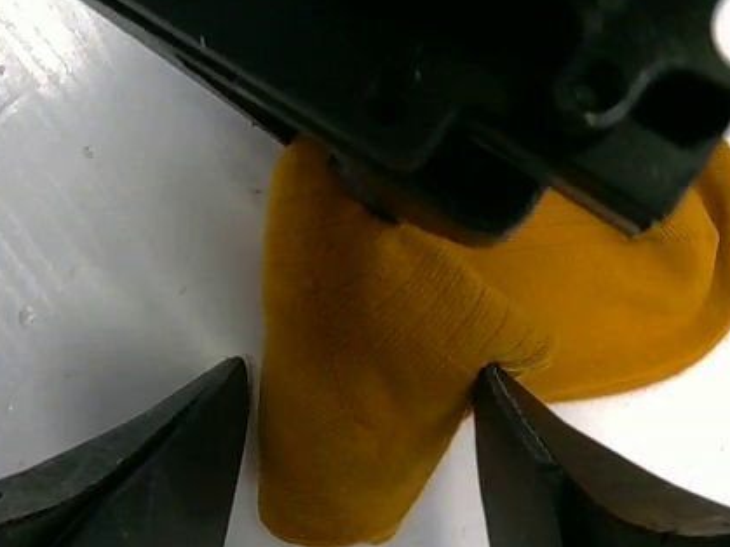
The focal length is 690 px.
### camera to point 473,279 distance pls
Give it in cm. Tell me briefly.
In camera coordinates, point 473,279 has a depth of 14.2 centimetres.

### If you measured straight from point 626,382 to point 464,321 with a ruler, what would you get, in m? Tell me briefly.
Between point 626,382 and point 464,321, the distance is 0.071 metres.

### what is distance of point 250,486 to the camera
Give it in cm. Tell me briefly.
From the lens, point 250,486 is about 15.3 centimetres away.

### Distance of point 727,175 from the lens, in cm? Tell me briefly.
The distance from the camera to point 727,175 is 18.8 centimetres.

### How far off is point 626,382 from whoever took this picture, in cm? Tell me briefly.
Looking through the camera, point 626,382 is about 18.4 centimetres away.

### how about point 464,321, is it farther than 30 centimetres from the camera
No.

